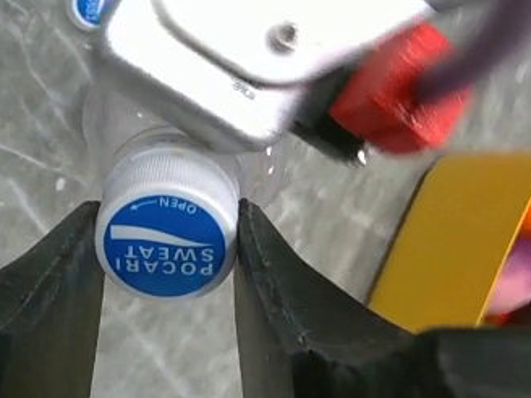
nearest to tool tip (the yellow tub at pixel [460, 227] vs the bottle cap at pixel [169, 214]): bottle cap
